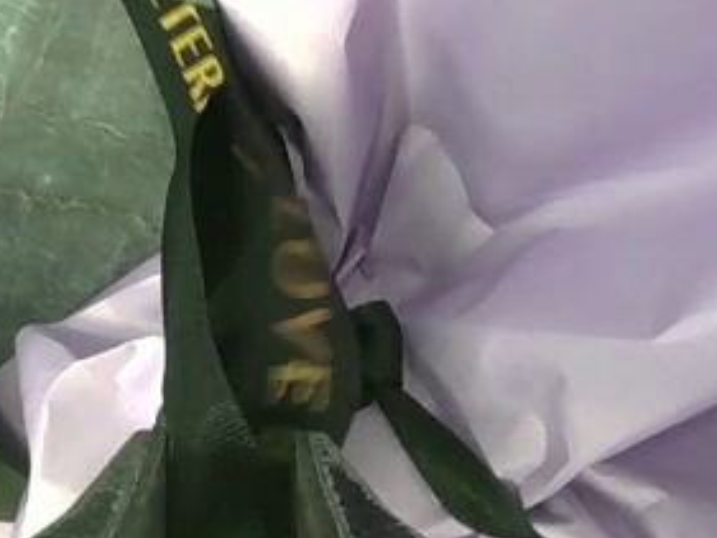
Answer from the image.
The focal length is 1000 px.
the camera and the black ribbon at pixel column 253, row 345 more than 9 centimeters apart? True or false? True.
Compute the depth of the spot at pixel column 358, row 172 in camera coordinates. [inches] 7.0 inches.
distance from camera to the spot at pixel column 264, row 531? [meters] 0.145 meters.
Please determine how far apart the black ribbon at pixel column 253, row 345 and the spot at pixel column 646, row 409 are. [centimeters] 6.0 centimeters.
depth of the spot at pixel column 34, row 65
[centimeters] 25.5 centimeters.
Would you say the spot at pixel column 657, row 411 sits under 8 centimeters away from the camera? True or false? False.
